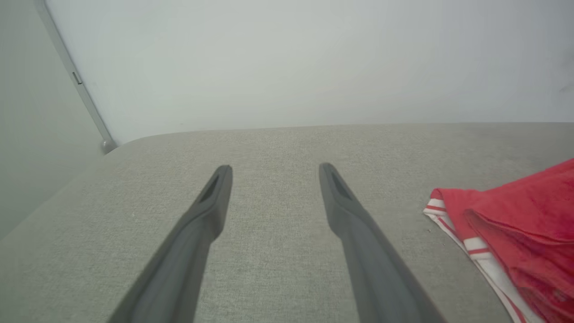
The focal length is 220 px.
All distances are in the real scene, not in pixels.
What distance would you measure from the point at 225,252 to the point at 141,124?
706 millimetres

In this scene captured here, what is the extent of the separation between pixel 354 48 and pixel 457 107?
352mm

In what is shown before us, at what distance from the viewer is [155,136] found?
1.631ft

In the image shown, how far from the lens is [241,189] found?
11.56 inches

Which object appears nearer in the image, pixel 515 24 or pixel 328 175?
pixel 328 175

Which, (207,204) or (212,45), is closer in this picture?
(207,204)

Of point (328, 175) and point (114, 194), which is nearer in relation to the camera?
point (328, 175)

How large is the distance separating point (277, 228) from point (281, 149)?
0.167m

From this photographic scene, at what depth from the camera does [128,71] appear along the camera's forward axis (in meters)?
0.635

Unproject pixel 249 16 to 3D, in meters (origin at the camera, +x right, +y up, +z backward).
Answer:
(-0.096, 0.345, -0.541)

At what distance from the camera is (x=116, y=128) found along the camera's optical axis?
0.757 meters

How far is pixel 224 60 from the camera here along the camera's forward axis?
60.2 cm

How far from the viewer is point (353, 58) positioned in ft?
1.884

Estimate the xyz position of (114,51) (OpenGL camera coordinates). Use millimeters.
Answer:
(-495, 295, -605)

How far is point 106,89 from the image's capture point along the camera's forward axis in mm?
672

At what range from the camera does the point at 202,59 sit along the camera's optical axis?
1.980 ft

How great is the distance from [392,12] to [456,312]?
595 mm

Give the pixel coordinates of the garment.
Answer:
(519,229)
